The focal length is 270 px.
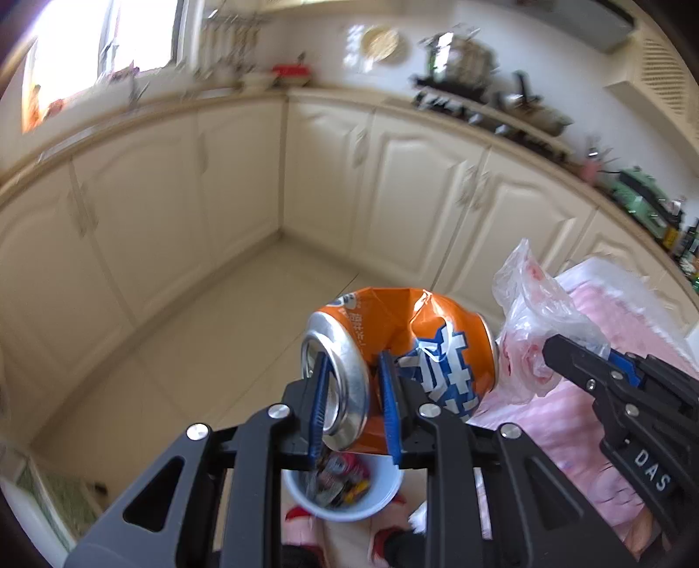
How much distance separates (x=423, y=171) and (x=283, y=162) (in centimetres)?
63.0

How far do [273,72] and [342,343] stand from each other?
5.589 ft

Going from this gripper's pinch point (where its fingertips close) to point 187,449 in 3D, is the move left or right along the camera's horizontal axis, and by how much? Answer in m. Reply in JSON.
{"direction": "left", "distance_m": 0.044}

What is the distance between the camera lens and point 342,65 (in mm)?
1134

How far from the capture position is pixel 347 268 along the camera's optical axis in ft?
4.190

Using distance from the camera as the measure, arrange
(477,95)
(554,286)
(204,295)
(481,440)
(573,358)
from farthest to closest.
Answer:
(204,295)
(477,95)
(554,286)
(573,358)
(481,440)

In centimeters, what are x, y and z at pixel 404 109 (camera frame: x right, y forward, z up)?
(16.9, 70.8, 58.4)

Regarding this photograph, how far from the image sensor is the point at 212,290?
1062 mm

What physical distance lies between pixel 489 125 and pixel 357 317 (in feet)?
3.068

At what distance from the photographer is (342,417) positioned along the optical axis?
102 millimetres

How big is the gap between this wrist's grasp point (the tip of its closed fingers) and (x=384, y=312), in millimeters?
30

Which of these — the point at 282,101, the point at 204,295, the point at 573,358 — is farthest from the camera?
the point at 204,295

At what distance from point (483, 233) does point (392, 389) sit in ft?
2.879

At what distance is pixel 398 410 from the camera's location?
7.9 centimetres

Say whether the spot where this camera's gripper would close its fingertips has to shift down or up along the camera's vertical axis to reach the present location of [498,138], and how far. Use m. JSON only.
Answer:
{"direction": "up", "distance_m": 0.488}

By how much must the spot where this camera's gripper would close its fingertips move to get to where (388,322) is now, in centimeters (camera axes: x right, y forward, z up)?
(1.9, 0.2, 2.0)

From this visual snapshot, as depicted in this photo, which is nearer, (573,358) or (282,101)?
(573,358)

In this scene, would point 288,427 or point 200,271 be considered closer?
point 288,427

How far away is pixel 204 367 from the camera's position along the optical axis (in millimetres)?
806

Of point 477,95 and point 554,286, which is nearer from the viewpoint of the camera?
point 554,286

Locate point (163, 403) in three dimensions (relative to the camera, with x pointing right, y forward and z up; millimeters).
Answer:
(-621, 671, -369)

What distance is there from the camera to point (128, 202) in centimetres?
55.0

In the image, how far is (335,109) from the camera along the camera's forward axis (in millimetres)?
815

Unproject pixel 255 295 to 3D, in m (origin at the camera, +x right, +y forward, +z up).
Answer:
(-0.403, 1.082, -0.015)

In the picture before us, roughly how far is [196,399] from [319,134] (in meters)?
1.052

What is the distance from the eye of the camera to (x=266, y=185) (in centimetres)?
107.7

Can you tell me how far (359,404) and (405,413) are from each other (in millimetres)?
26
